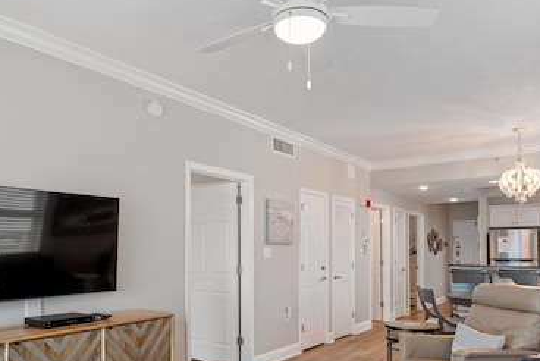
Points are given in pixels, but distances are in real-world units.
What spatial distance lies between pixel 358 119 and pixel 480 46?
183 cm

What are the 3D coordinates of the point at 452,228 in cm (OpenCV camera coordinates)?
(441, 118, 1172)

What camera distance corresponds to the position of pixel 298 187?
5.84 metres

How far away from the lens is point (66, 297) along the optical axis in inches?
126

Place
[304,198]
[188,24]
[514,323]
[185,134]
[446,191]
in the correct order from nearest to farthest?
[188,24] < [514,323] < [185,134] < [304,198] < [446,191]

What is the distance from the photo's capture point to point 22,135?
3.06 metres

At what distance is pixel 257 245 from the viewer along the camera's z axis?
16.6 feet

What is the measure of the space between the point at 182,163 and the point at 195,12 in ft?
5.30

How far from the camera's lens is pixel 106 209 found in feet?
11.1

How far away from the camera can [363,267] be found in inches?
291

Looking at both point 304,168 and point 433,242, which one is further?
point 433,242

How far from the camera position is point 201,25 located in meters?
3.04

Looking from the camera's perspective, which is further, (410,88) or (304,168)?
(304,168)

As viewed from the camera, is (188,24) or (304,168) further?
(304,168)

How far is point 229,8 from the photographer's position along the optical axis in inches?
111

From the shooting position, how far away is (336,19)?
92.4 inches

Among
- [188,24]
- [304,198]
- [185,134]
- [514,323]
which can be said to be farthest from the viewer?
[304,198]

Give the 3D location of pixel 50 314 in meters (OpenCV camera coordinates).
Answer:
(-1.42, 0.87, 3.00)

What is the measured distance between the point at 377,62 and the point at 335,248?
3.50 meters

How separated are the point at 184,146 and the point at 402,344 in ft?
8.13

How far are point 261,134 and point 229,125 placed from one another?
0.56 metres

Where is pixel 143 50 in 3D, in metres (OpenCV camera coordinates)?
(-0.89, -0.90, 3.41)

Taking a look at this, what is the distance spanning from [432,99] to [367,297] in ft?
13.1
